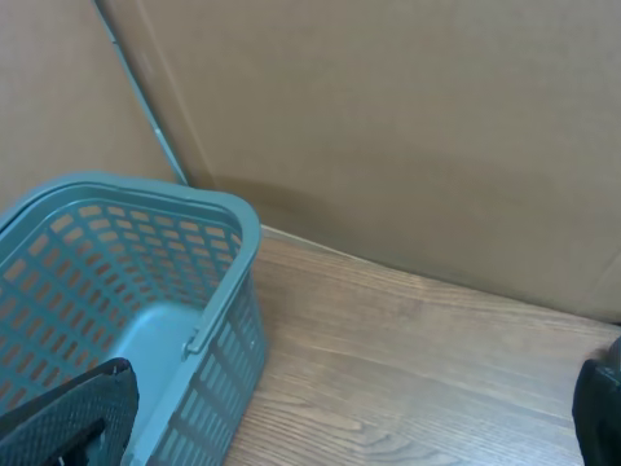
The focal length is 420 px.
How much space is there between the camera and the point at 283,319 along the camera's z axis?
687 millimetres

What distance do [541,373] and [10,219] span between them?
700mm

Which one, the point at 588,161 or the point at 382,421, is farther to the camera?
the point at 382,421

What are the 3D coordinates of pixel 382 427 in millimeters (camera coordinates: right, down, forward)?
(97, 262, 556)

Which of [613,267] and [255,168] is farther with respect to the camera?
[255,168]

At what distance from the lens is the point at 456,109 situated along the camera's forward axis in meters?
0.466

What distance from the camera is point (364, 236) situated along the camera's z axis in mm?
726

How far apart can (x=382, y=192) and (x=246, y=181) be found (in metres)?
0.272

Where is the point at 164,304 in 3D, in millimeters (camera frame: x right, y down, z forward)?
(-234, 116, 704)

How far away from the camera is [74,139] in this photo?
667 millimetres

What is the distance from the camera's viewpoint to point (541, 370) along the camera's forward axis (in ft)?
1.867

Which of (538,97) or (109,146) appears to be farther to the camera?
(109,146)

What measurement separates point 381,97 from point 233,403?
0.410 meters

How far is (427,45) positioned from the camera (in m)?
0.429

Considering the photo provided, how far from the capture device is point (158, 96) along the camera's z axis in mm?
717

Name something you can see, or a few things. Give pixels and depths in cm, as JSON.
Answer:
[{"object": "teal basket", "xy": [128, 298], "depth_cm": 67.0}]

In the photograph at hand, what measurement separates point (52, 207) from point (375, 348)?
467mm

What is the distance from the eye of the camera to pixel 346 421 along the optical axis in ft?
1.867
